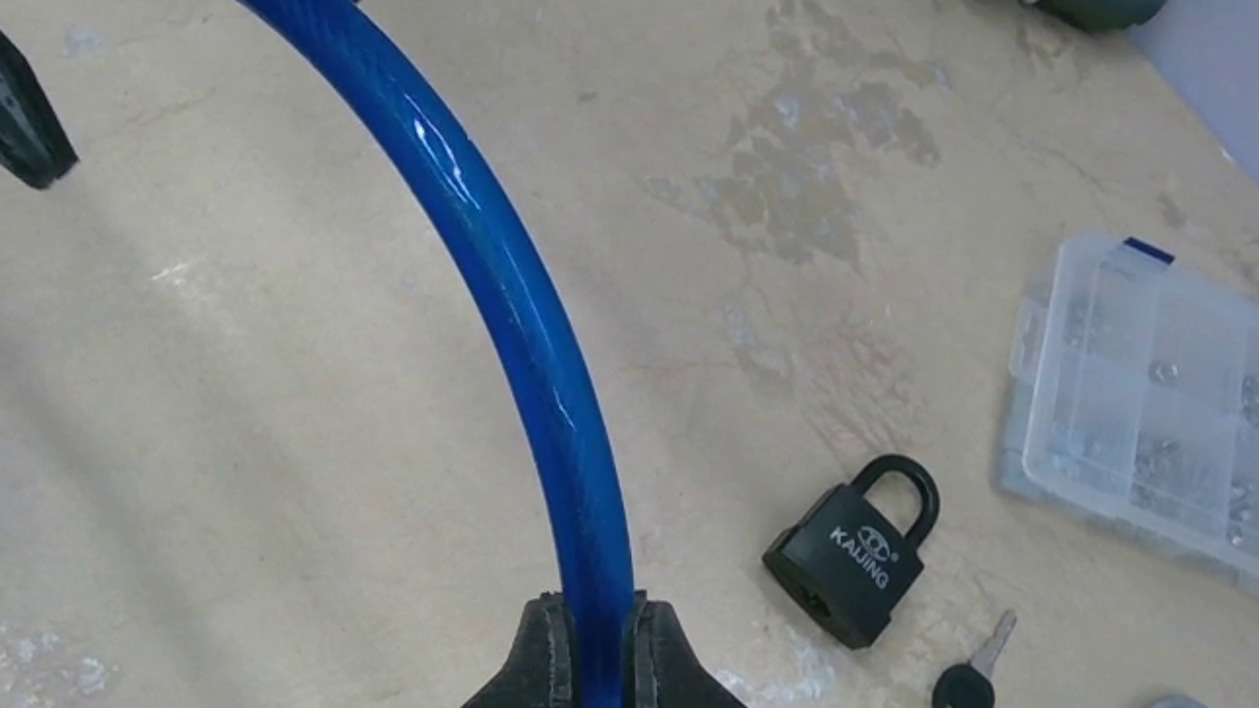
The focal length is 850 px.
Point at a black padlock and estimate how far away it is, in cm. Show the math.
Pixel: (843, 560)
Edges: (823, 498), (910, 585)
Size in pixels = √((910 - 823)² + (585 - 498)²) = 123 px
Physical size ≈ 5.2 cm
Depth = focal length · physical size / size in pixels = 850 · 5.2 / 123 = 35.9 cm
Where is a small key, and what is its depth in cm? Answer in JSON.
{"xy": [964, 695], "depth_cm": 37.5}
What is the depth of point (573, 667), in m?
0.119
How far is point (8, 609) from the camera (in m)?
0.314
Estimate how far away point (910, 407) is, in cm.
41.7
